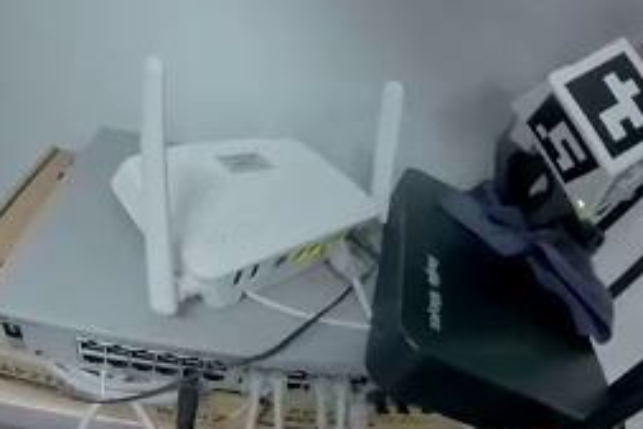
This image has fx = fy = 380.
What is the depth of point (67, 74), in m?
0.337
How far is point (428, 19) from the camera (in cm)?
32.4
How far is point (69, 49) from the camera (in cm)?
32.0
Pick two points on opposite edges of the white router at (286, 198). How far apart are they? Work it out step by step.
Actual size ~ 20.7 cm
Edge pixels: (112, 180), (385, 209)
Size in pixels = sqrt((385 - 112)**2 + (209 - 180)**2) = 275 px
